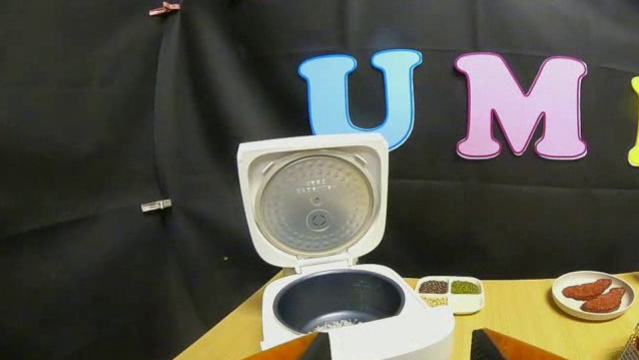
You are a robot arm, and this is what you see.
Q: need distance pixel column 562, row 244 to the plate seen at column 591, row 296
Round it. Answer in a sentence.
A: I get 0.22 m.
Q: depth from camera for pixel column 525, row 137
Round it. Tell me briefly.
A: 0.66 m or so.
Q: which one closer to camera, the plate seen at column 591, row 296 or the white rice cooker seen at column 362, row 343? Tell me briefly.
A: The white rice cooker, I think.
